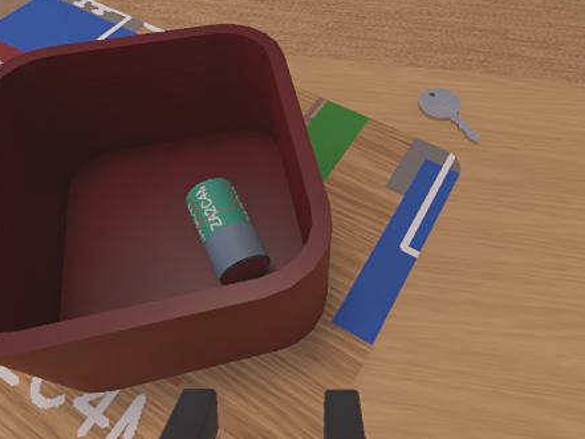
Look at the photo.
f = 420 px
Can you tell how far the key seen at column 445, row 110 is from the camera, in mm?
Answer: 271
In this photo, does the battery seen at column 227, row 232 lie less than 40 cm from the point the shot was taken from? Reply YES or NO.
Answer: YES
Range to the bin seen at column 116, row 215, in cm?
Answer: 24
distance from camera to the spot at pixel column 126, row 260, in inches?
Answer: 9
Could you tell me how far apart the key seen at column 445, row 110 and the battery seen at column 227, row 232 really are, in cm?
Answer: 17
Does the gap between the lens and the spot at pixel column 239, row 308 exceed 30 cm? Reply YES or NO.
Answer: NO
